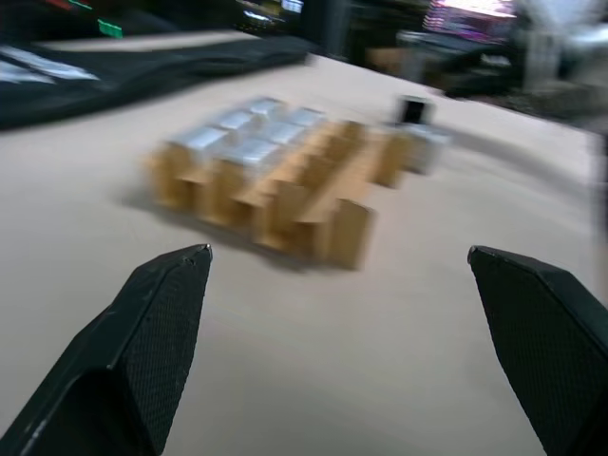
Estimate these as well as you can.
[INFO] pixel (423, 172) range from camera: 388 millimeters
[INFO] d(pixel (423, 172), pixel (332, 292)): 223 millimeters
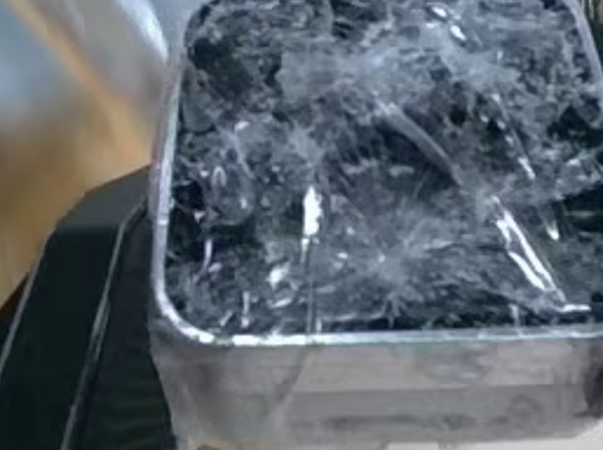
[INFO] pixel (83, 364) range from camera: 66 millimeters
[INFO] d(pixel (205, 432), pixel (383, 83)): 36 millimeters
